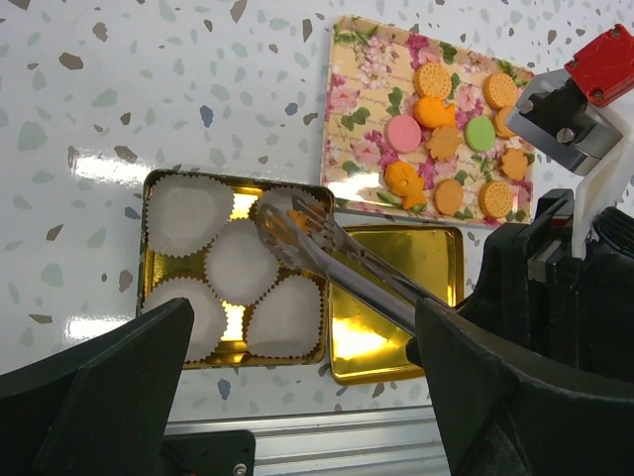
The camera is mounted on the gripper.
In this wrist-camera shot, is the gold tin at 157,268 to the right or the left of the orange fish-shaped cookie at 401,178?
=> Left.
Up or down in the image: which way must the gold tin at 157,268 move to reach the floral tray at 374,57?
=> Up.
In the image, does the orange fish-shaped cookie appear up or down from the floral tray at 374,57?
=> Down.
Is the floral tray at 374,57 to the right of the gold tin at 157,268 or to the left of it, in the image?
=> Right.
